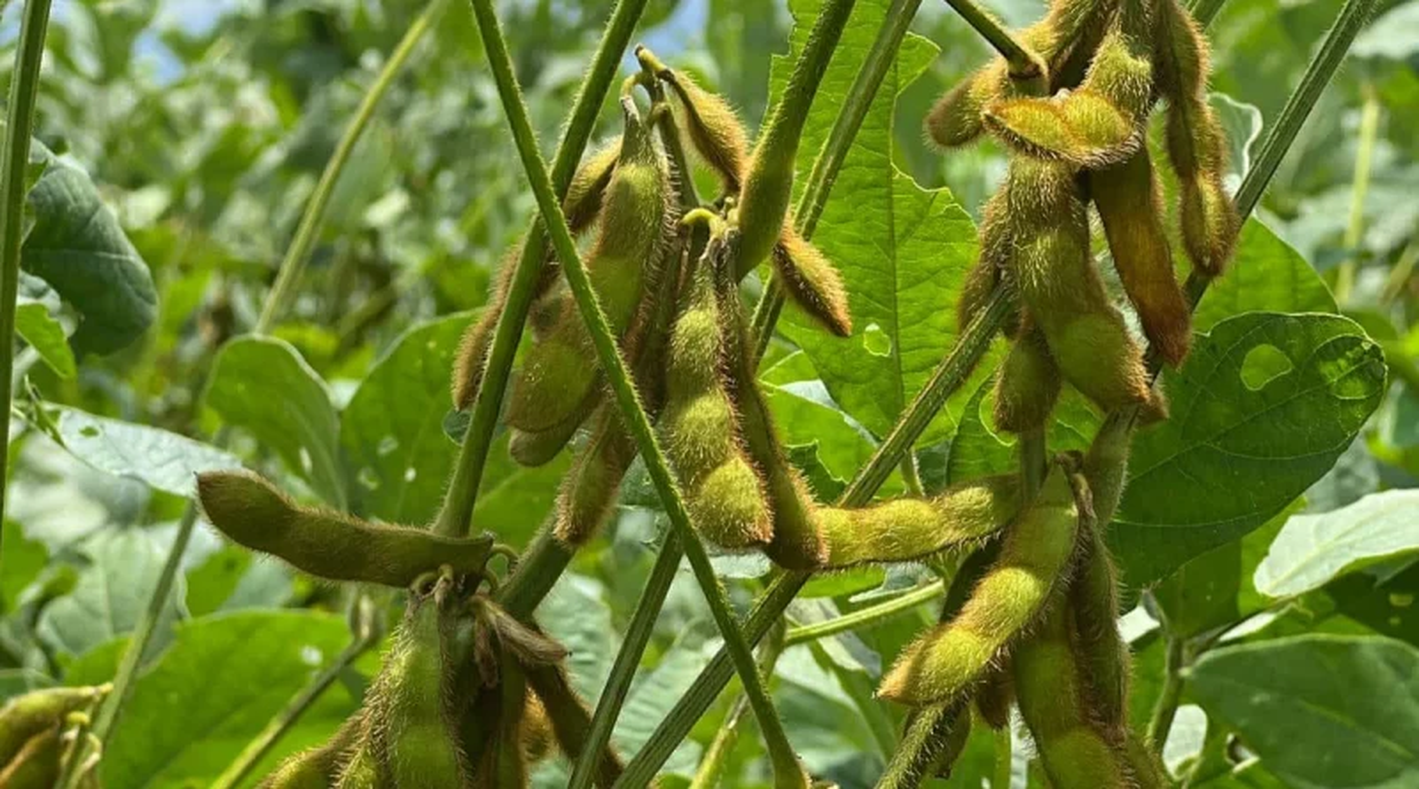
Prompt: Estimate the real-world distance between the green leaf at pixel x=1242, y=437 and the small pod at pixel x=619, y=300. Give it in inches.
Response: 4.1 in

Prompt: The small pod at pixel x=619, y=300 is how far from the camera (inches)?
Response: 14.2 in

Prompt: How far apart are pixel x=1175, y=34 and the curved stem at pixel x=864, y=616 in real space, point to point (inches)?
Response: 4.2 in

